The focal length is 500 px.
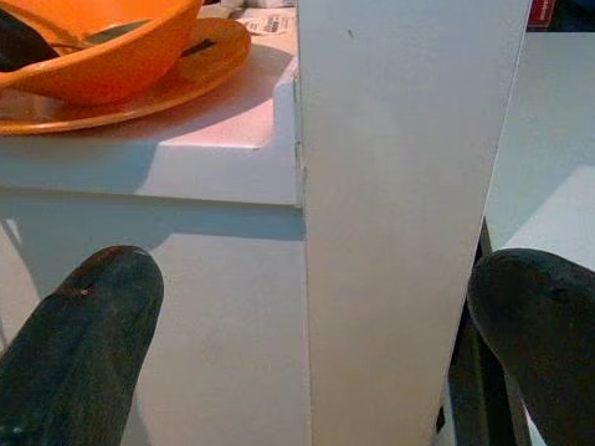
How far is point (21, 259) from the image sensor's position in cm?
33.9

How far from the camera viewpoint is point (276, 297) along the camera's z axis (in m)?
0.308

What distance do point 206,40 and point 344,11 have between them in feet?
0.519

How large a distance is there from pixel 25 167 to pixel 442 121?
8.68 inches

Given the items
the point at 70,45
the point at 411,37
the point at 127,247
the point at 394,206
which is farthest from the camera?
the point at 70,45

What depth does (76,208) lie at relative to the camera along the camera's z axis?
0.297m

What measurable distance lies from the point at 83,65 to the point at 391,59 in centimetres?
14.1

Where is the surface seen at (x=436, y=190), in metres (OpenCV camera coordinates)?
(0.065, -0.015, 0.239)

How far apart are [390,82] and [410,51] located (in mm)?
15

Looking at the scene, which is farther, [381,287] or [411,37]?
[381,287]

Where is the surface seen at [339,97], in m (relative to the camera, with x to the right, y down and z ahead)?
(0.018, -0.055, 0.222)

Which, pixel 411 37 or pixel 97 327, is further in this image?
pixel 411 37

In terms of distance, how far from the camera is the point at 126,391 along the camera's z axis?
0.263 ft

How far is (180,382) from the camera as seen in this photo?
384mm

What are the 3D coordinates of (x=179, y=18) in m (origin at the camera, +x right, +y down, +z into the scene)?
(-0.057, -0.099, 0.243)

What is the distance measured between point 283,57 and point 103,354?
30.5 cm

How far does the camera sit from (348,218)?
0.260 metres

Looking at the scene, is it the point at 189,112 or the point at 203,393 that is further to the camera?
the point at 203,393

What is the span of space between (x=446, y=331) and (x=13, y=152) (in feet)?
0.854

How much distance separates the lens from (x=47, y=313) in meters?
0.070

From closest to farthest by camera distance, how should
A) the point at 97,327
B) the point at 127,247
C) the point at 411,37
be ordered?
the point at 97,327, the point at 127,247, the point at 411,37

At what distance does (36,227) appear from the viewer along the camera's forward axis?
318 mm

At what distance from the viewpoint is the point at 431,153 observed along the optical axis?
228 mm
